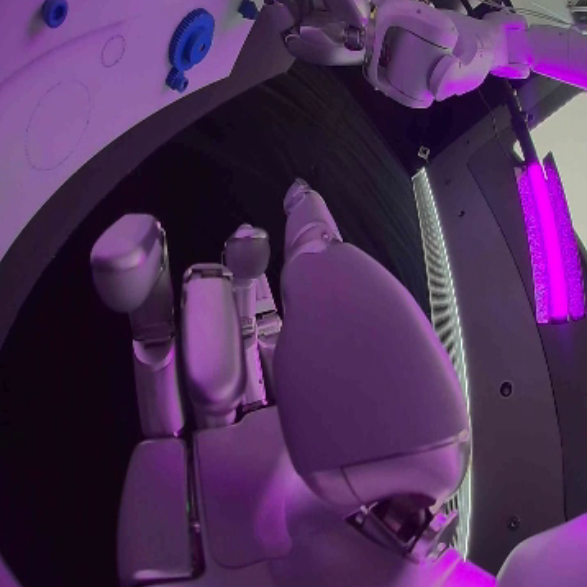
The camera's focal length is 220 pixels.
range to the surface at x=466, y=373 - 1.06 m.
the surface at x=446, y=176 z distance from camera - 1.75 m.
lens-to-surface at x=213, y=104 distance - 0.37 m.
